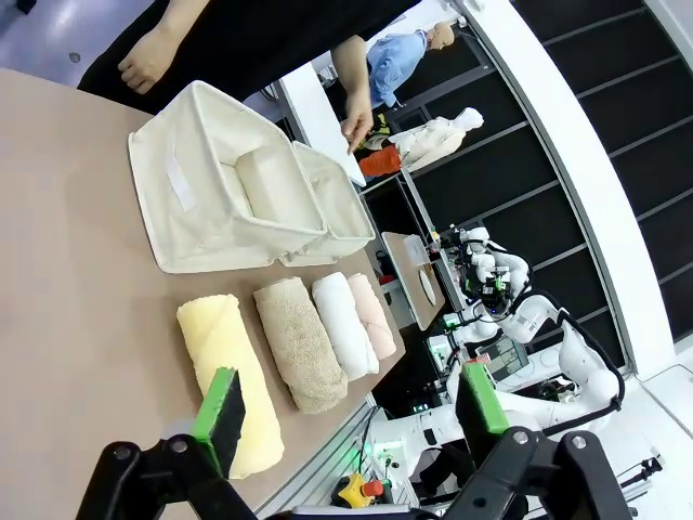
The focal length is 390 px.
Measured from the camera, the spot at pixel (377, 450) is 1.0 m away.
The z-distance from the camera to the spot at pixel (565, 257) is 3.8 m.
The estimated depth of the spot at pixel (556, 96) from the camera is 3.4 m.
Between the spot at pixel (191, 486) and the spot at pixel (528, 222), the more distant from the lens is the spot at pixel (528, 222).
